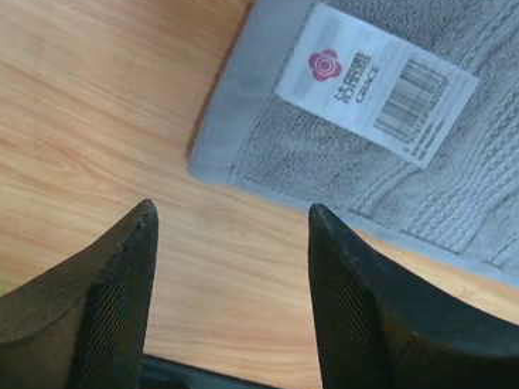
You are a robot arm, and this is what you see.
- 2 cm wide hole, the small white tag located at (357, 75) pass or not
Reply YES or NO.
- NO
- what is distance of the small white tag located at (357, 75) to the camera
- 0.168 m
